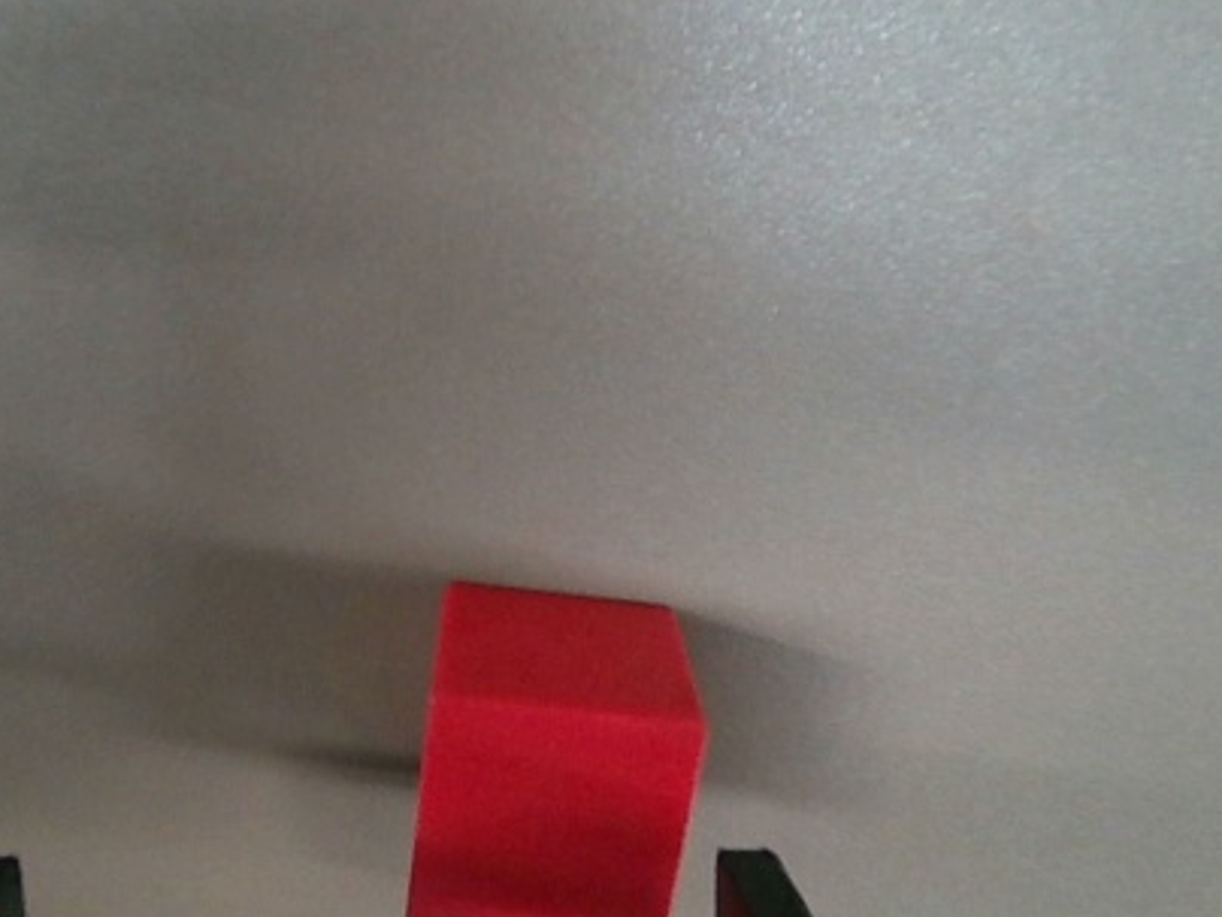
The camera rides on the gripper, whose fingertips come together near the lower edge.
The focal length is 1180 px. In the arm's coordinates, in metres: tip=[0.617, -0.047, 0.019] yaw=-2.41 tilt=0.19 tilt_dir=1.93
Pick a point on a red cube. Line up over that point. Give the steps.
Red cube: pixel (567, 721)
Where the gripper would land: (388, 788)
Offset right in the picture: about 0.027 m
Offset up in the picture: about 0.030 m
Picture right, in the arm's axes = (cos(yaw), sin(yaw)) = (cos(-2.41), sin(-2.41)) = (-0.744, -0.668)
Picture up, in the arm's axes = (-sin(yaw), cos(yaw)) = (0.668, -0.744)
Move = offset right * picture right + offset up * picture up = 0.027 * (-0.744, -0.668) + 0.030 * (0.668, -0.744) = (0.000, -0.040) m
New position = tip + move = (0.617, -0.047) + (0.000, -0.040) = (0.617, -0.087) m
Distance to move = sqrt(0.000^2 + (-0.040)^2) = 0.040 m
Lined up before moving (within 0.02 m)? 0.040 >= 0.02, so no
